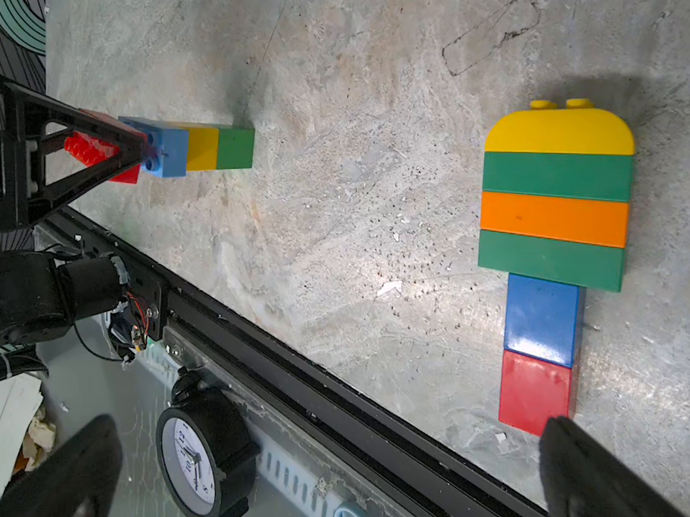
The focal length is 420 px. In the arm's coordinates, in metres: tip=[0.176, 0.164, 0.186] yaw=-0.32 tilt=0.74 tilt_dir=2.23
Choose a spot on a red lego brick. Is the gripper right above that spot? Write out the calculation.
Red lego brick: at (536, 383)
Spot straight below the gripper: (510, 291)
Gap right in the image ≈ 0.013 m
Gap up in the image ≈ -0.042 m
Image right, in the arm's axes = (cos(yaw), sin(yaw)) = (cos(-0.32), sin(-0.32)) = (0.949, -0.315)
Image up, in the arm's axes = (-sin(yaw), cos(yaw)) = (0.315, 0.949)
Move = gap right * image right + gap up * image up = 0.013 * (0.949, -0.315) + (-0.042) * (0.315, 0.949) = (-0.001, -0.044) m
Target = tip + move = (0.176, 0.164) + (-0.001, -0.044) = (0.175, 0.120) m
Length of the move = sqrt((-0.001)^2 + (-0.044)^2) = 0.044 m
Lined up (within 0.02 m)? 0.044 >= 0.02, so no
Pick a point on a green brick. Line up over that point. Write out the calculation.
Green brick: at (587, 265)
Spot straight below the gripper: (510, 291)
Gap right in the image ≈ 0.032 m
Gap up in the image ≈ 0.017 m
Image right, in the arm's axes = (cos(yaw), sin(yaw)) = (cos(-0.32), sin(-0.32)) = (0.949, -0.315)
Image up, in the arm's axes = (-sin(yaw), cos(yaw)) = (0.315, 0.949)
Move = gap right * image right + gap up * image up = 0.032 * (0.949, -0.315) + 0.017 * (0.315, 0.949) = (0.036, 0.006) m
Target = tip + move = (0.176, 0.164) + (0.036, 0.006) = (0.212, 0.170) m
Length of the move = sqrt(0.036^2 + 0.006^2) = 0.036 m
Lined up before the move (within 0.02 m)? 0.036 >= 0.02, so no
